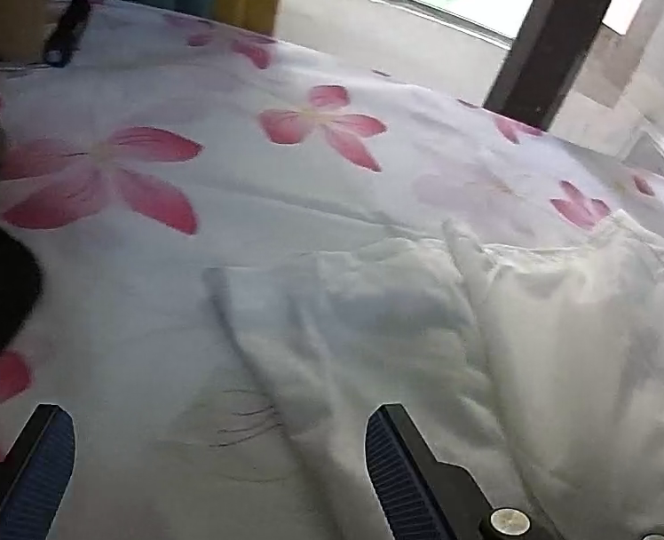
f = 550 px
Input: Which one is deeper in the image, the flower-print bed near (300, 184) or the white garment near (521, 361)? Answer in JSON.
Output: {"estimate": "flower-print bed"}
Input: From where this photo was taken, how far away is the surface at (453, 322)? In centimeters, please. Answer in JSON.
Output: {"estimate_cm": 23.8}
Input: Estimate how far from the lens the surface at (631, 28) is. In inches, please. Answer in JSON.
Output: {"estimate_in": 71.3}
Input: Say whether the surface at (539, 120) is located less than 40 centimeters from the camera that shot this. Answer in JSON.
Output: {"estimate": false}
